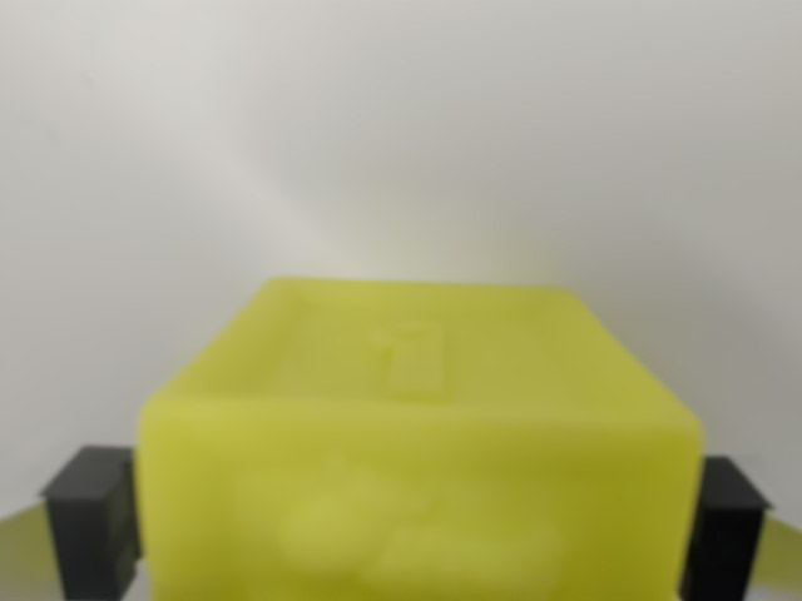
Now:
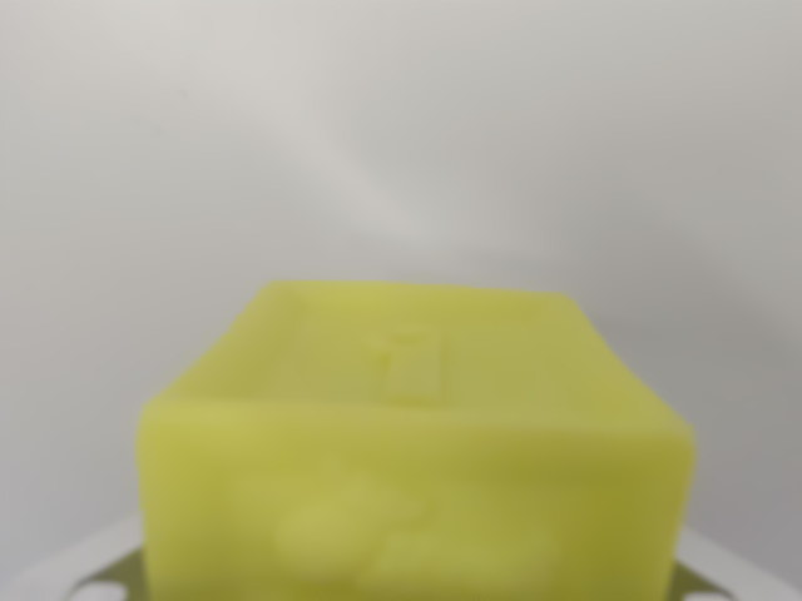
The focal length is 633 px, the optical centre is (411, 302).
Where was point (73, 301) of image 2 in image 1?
out of view
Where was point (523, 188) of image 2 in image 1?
[577, 213]
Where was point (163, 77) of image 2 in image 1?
[59, 54]
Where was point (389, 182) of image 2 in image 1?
[387, 205]
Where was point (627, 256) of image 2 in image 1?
[722, 307]
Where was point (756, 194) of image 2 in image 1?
out of view
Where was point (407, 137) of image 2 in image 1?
[413, 141]
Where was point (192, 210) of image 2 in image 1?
[107, 245]
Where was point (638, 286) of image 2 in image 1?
[736, 348]
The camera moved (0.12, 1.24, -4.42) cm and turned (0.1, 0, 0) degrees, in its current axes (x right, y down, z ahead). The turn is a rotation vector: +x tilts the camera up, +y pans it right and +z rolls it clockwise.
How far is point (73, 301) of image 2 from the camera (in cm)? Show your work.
Match in image 1: out of view, so can't triangulate
Estimated depth: about 15.6 cm
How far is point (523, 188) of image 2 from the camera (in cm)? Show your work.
Match in image 1: (577, 213)
Lens distortion: small
Without the rotation = (577, 213) rotated by (-0.1, 0, 0) degrees = (577, 214)
Parallax in x = 577 - 523 = 54 px
Pixels from centre = 577 - 411 = 166 px
Depth = (focal length * move right - pixels from centre * move ahead) / parallax = (633 * 0.12 - 166 * (-4.42)) / 54 = (75.96 - (-733.72)) / 54 = 809.68 / 54 = 15.0 cm
